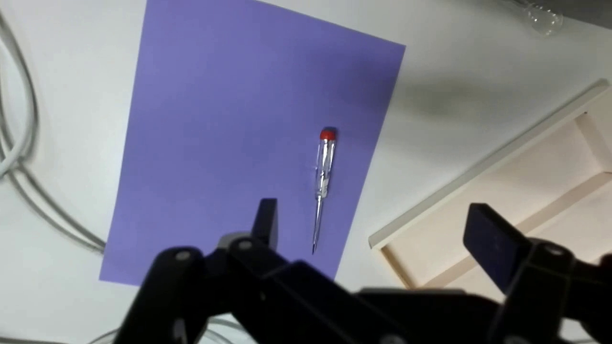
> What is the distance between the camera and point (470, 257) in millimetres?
407
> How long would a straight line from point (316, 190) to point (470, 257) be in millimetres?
196
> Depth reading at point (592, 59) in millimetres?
360
